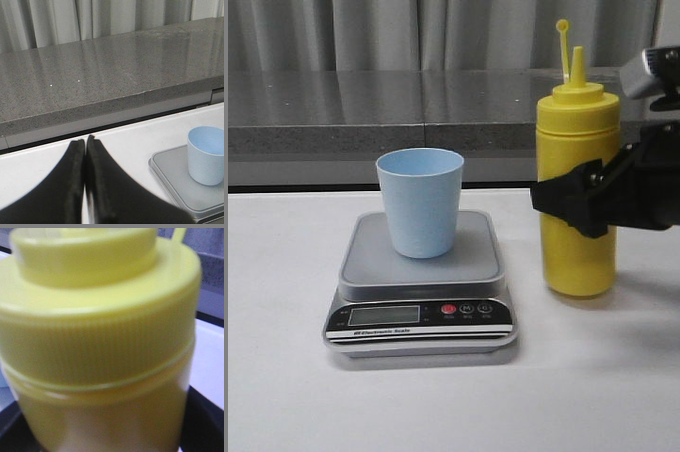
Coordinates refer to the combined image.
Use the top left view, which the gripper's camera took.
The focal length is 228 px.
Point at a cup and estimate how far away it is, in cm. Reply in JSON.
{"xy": [211, 156], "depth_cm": 35.6}
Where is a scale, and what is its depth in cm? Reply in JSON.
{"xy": [173, 179], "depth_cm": 42.3}
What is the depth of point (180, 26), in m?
1.144
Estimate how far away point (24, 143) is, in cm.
59.6
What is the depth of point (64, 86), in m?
0.684
